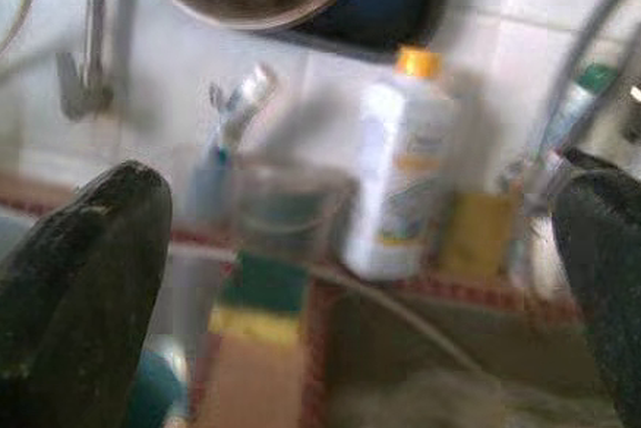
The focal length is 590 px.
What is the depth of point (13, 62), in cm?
65.0
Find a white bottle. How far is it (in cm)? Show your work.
Location: (409, 115)
Endpoints: (384, 279), (417, 48)
Apparent size = sqrt((417 - 384)**2 + (279 - 48)**2) = 233 px
Actual size ~ 22.8 cm
Depth = focal length * actual size / apparent size = 590 * 22.8 / 233 = 57.7 cm
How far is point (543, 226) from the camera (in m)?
0.602
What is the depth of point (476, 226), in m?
0.639
